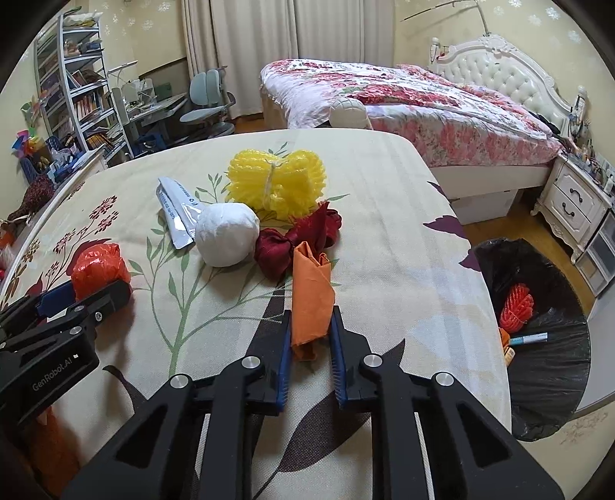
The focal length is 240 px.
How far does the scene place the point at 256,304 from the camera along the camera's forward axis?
0.14m

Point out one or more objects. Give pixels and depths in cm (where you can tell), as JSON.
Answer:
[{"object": "dark red cloth wad", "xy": [296, 240]}, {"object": "red bag", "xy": [101, 266]}, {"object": "white paper ball", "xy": [226, 240], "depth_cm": 12.6}, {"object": "yellow foam net", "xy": [277, 180]}, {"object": "black-lined trash bin", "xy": [545, 307]}, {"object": "grey-white pouch", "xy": [179, 207], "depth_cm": 17.7}]

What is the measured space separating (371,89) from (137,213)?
2.211 ft

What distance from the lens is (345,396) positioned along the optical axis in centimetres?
6.5

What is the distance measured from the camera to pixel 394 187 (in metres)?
0.21

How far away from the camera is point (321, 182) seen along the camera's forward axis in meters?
0.18

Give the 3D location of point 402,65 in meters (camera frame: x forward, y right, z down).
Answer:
(1.639, 0.921, -1.940)

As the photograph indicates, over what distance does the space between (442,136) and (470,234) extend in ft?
2.21

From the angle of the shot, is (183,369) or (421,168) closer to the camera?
(183,369)

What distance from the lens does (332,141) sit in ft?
0.94

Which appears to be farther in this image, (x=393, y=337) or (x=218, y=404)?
(x=393, y=337)

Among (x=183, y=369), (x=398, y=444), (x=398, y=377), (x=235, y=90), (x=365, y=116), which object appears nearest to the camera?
(x=398, y=444)

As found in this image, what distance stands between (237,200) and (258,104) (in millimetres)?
2841

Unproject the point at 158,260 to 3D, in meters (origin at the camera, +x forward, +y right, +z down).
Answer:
(0.162, -0.122, 0.001)

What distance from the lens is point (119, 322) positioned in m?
0.12

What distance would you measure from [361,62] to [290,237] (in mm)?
3202

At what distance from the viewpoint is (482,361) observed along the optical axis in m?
0.10

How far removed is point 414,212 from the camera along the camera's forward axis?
187mm
